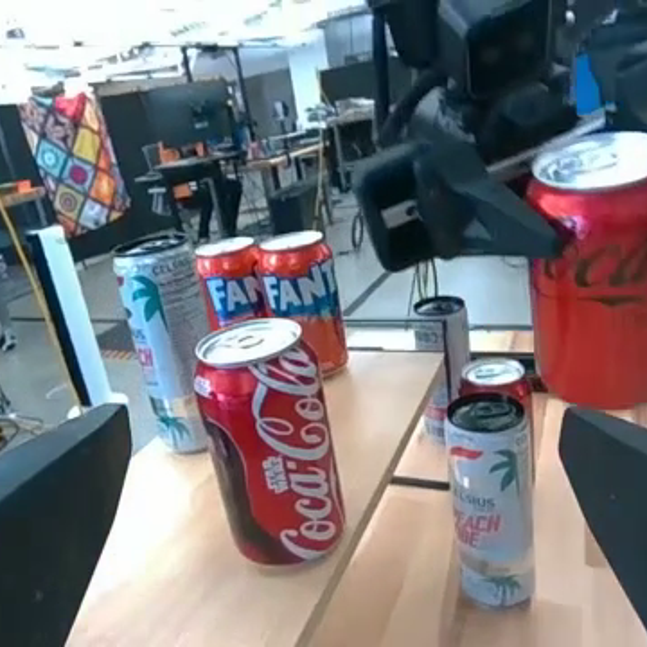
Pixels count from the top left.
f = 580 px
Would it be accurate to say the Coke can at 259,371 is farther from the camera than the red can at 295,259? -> no
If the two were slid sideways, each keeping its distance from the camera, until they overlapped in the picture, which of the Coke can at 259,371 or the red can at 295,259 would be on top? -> the Coke can
